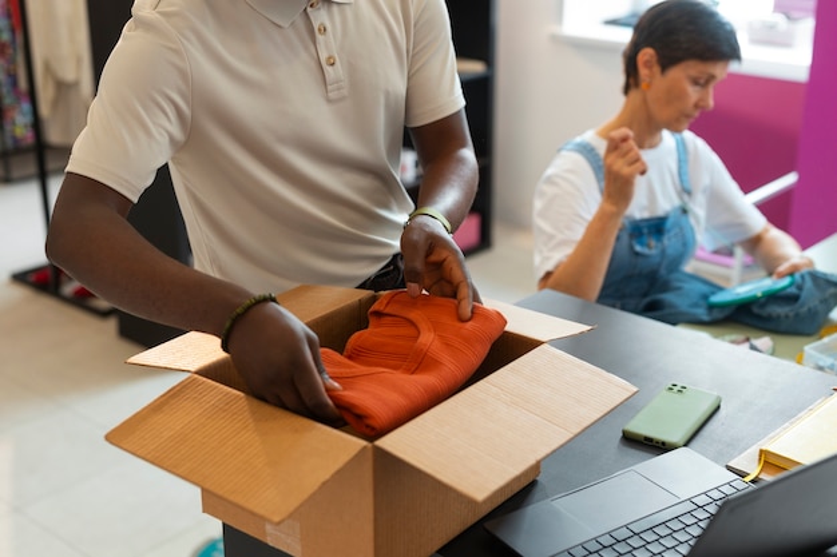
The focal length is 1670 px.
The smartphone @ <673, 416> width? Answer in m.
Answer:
0.08 m
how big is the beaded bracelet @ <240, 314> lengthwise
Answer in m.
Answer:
0.09 m
